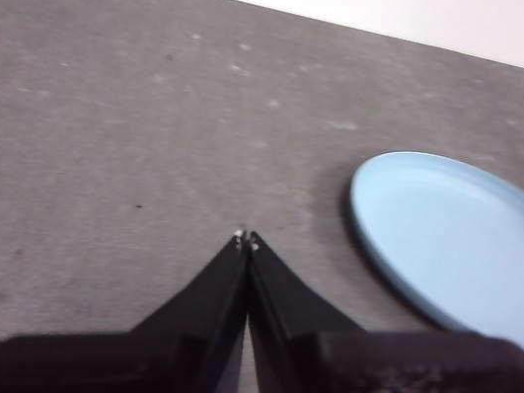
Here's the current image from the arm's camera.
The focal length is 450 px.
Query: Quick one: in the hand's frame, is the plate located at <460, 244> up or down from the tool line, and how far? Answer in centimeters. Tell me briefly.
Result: It's 11.7 centimeters down.
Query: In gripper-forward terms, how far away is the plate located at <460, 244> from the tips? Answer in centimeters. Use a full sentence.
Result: The approach depth from the fingertips to the plate located at <460, 244> is about 19.4 centimeters.
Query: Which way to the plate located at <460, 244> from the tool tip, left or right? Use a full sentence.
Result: To grasp the plate located at <460, 244>, the jaws have to slide right.
